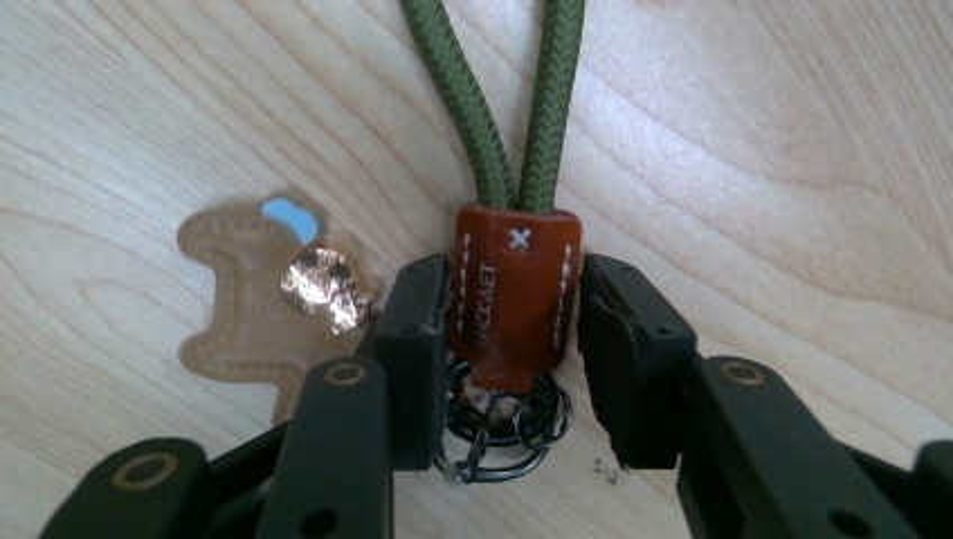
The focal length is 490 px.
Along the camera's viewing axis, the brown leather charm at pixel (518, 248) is 8 centimeters out.
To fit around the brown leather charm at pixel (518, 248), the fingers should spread 2 centimeters.
